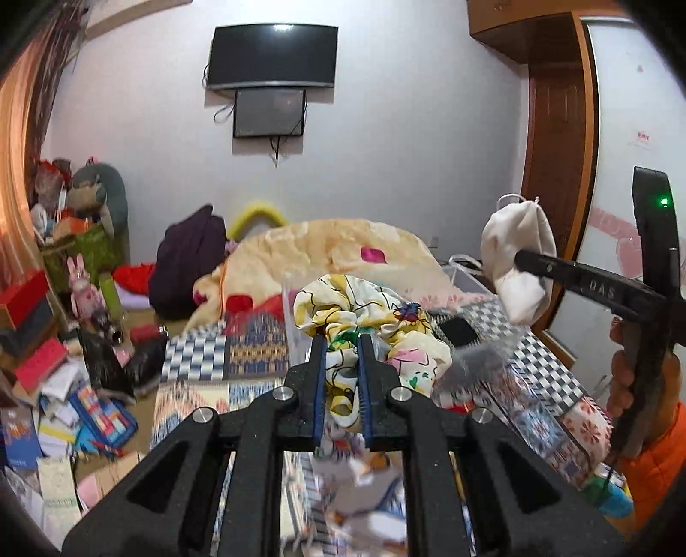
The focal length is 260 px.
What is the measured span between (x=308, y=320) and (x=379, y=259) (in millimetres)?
739

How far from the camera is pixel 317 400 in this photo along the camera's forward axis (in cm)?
7.8

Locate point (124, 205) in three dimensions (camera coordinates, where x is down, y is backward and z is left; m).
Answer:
(-0.424, -1.129, 1.317)

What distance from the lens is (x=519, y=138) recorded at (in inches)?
68.78

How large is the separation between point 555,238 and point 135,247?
3075 millimetres

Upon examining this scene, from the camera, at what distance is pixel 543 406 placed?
8.70 inches

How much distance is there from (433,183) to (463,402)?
1784 millimetres

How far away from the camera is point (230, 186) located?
4.606ft

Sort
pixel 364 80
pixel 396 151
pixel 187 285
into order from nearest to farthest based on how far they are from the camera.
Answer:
1. pixel 187 285
2. pixel 364 80
3. pixel 396 151

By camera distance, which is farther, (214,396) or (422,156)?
(422,156)

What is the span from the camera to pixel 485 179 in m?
1.849

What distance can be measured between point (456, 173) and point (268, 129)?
1362 mm

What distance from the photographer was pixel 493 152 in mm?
1749

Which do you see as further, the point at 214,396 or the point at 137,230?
the point at 137,230

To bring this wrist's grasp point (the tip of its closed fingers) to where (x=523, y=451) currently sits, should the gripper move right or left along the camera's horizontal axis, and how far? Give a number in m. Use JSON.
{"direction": "right", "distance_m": 0.048}

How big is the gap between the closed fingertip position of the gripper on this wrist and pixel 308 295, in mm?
30

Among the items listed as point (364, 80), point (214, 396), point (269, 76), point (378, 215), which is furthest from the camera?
point (378, 215)

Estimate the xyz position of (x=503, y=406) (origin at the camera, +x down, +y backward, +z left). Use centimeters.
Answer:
(14.7, -23.1, -18.1)

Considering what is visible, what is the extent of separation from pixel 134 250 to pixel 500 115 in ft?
9.721

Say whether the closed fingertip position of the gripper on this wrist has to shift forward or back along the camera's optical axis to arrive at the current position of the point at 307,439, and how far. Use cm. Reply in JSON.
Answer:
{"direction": "back", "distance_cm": 6.7}

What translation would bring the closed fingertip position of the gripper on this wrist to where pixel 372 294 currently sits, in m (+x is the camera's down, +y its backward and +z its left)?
(-0.025, -0.015, -0.017)

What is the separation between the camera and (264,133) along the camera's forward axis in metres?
1.255

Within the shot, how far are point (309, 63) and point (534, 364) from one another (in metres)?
1.639

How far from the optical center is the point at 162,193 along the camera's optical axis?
1.273 meters

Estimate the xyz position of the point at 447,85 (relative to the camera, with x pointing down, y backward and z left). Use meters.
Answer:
(-1.364, -1.412, -0.744)

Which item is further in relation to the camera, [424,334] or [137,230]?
[137,230]

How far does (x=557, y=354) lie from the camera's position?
107.5 cm
